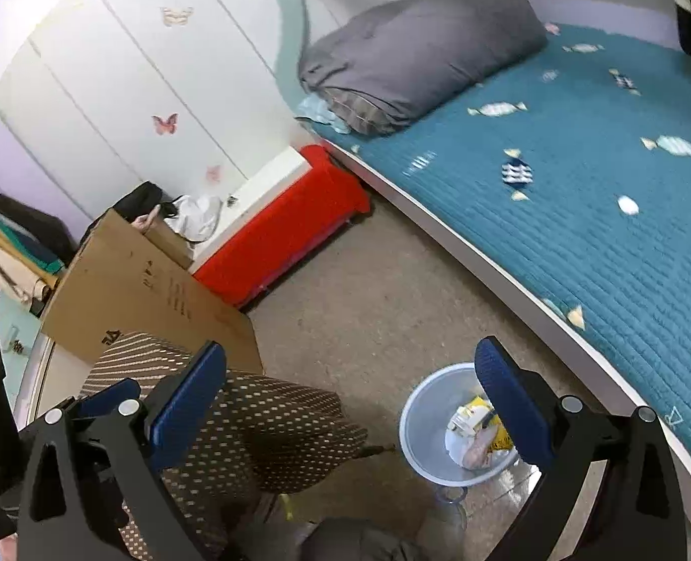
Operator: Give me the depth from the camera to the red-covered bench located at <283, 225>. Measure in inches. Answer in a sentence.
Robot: The z-distance from the camera to the red-covered bench located at <283, 225> is 49.0 inches.
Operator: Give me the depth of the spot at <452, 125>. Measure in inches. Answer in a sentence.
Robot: The z-distance from the camera to the spot at <452, 125> is 29.0 inches.
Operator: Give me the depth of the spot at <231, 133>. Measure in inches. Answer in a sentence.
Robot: The z-distance from the camera to the spot at <231, 133> is 49.1 inches.
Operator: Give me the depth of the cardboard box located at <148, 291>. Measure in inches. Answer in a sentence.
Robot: The z-distance from the camera to the cardboard box located at <148, 291> is 33.7 inches.
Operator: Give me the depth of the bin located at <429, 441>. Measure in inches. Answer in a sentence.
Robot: The z-distance from the camera to the bin located at <429, 441> is 26.0 inches.
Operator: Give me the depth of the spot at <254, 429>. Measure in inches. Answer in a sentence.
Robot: The z-distance from the camera to the spot at <254, 429> is 12.3 inches.
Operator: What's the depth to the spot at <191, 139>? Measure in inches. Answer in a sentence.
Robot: The distance between the lens and the spot at <191, 139> is 46.9 inches.
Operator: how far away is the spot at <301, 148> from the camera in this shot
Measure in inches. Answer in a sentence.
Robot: Looking through the camera, the spot at <301, 148> is about 54.9 inches away.
